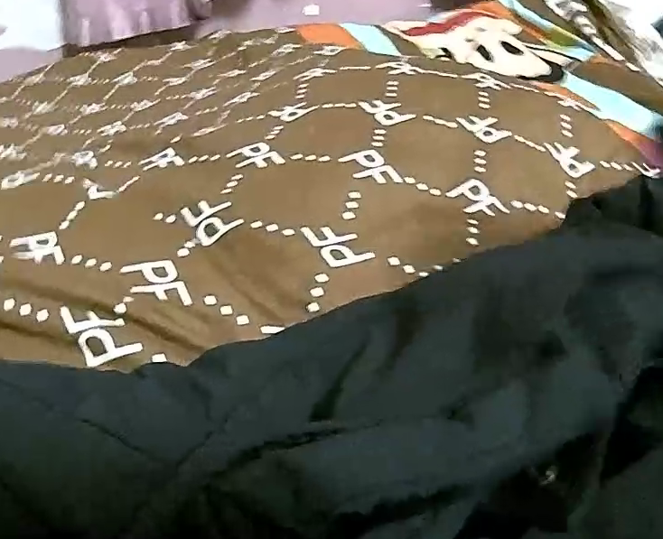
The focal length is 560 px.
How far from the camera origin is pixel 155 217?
0.998 ft

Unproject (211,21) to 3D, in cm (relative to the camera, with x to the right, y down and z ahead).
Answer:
(-19.3, -45.6, 90.9)

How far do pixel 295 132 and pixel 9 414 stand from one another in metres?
0.299

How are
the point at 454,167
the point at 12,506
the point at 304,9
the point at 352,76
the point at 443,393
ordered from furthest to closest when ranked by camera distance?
the point at 304,9 > the point at 352,76 > the point at 454,167 > the point at 443,393 > the point at 12,506

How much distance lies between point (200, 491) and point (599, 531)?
0.102 metres

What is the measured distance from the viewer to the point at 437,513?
118mm

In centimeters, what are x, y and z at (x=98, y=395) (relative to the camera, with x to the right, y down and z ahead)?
(-6.0, 3.1, 13.0)

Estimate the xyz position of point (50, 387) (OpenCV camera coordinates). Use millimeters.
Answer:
(-73, 29, 129)

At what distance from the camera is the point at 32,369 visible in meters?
0.134

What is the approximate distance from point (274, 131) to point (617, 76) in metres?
0.726

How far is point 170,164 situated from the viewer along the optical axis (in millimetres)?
366

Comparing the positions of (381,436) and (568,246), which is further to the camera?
(568,246)

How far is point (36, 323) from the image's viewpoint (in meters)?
0.211

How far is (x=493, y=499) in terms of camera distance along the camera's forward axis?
0.430 feet

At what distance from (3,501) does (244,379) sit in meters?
0.071

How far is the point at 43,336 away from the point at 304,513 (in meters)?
0.155

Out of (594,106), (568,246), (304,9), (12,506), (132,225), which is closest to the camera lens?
(12,506)

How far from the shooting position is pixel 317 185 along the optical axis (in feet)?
1.097

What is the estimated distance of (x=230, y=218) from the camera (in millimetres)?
311

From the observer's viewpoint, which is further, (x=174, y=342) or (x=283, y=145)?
(x=283, y=145)

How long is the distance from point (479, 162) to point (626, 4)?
1111 millimetres

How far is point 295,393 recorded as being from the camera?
14.2 cm

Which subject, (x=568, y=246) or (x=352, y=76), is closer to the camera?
(x=568, y=246)
